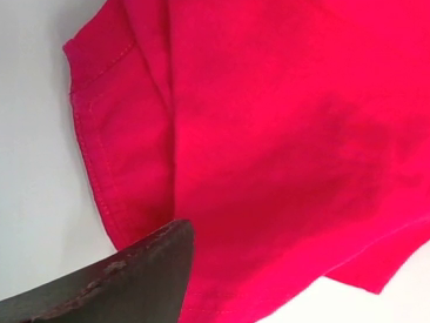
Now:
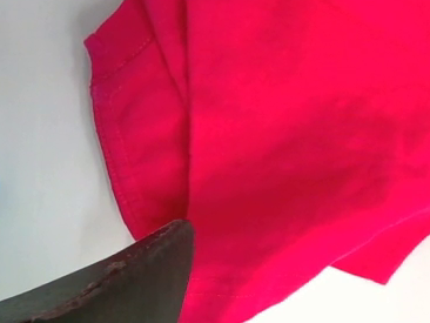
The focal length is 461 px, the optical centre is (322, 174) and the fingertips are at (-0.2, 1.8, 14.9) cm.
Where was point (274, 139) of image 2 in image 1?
[262, 147]
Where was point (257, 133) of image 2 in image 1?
[245, 141]
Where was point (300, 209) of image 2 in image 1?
[289, 220]
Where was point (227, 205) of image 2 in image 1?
[214, 216]
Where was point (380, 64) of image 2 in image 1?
[372, 69]
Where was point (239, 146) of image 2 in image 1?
[226, 154]
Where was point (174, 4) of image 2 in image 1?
[156, 8]
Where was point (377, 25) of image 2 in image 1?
[370, 29]
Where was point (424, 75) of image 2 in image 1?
[419, 81]
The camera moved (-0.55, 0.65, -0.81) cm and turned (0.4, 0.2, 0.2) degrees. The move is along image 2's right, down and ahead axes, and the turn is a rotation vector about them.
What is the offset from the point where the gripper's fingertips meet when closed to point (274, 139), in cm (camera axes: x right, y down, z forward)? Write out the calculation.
Same point in image 1: (262, 147)
Lens distortion: small, but there's too little parallax to triangulate reliably
Depth by eye ≈ 23.8 cm
Right of the camera = (x − centre x) × depth / focal length = (274 − 322) × 23.8 / 461 = -2.5 cm
Down from the camera = (y − centre y) × depth / focal length = (139 − 174) × 23.8 / 461 = -1.8 cm
Offset = (right, down, depth) − fingertips = (-2.5, -1.8, 23.8) − (-0.2, 1.8, 14.9) = (-2.3, -3.6, 8.9) cm
Between the fingers? no
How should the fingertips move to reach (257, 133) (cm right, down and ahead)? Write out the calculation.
Same point in image 1: (245, 141)
Lens distortion: small
Without the rotation = (245, 141) rotated by (-0.4, -0.2, -0.2) degrees = (243, 144)
Parallax in x = 243 − 257 = -14 px
Pixels from centre = 243 − 322 = -79 px
Depth = (focal length × move right − pixels from centre × move ahead) / parallax = (461 × (-0.55) − (-79) × (-0.81)) / (-14) = (-253.55 − 63.99) / (-14) = -317.54 / (-14) = 22.7 cm
Right of the camera = (x − centre x) × depth / focal length = (257 − 322) × 22.7 / 461 = -3.2 cm
Down from the camera = (y − centre y) × depth / focal length = (133 − 174) × 22.7 / 461 = -2.0 cm
Offset = (right, down, depth) − fingertips = (-3.2, -2.0, 22.7) − (-0.2, 1.8, 14.9) = (-3.0, -3.8, 7.8) cm
Between the fingers? no
